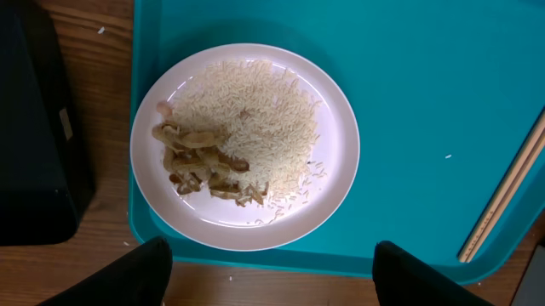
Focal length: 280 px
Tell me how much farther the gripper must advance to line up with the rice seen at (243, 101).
14.1 centimeters.

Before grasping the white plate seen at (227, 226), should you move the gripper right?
No.

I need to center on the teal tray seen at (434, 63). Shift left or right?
Right.

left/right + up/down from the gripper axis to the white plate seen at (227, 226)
4.3 centimeters to the left; 10.7 centimeters down.

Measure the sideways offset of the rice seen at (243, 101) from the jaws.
2.3 centimeters to the left.

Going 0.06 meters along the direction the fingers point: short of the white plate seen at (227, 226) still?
Yes.

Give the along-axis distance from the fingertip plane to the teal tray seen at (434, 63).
16.9 centimeters.

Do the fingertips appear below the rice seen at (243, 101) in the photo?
Yes.

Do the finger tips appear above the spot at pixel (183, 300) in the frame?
Yes.

